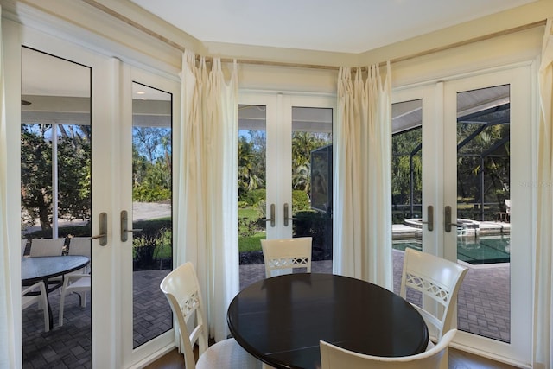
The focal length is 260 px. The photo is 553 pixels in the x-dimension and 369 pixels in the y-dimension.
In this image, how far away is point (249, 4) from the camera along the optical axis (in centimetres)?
194

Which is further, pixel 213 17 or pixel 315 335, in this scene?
pixel 213 17

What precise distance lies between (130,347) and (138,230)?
887 mm

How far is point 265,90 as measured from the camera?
2.52 m

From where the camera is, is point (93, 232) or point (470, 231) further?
point (470, 231)

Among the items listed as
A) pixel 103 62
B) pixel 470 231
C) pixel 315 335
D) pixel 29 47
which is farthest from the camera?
pixel 470 231

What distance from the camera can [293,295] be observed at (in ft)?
4.88

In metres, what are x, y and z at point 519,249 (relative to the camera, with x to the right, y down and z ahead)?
(1.90, 0.51, 2.02)

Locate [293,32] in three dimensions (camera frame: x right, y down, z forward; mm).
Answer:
(150, -1349, 2295)

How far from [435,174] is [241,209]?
6.02ft

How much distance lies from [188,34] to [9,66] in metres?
1.30

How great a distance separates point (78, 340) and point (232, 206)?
142 cm

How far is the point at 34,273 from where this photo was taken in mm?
1561

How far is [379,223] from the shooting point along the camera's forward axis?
8.19ft

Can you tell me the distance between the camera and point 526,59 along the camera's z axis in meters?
1.95

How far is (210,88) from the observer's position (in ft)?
7.58

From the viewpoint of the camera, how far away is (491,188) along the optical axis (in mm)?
2189

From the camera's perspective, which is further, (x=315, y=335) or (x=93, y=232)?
(x=93, y=232)

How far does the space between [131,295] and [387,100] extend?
275cm

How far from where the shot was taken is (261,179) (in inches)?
102

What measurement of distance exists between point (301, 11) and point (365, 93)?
3.21ft

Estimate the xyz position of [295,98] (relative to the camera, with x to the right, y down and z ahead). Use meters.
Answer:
(0.19, -0.88, 2.62)

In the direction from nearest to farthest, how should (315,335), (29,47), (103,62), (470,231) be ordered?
(315,335) < (29,47) < (103,62) < (470,231)
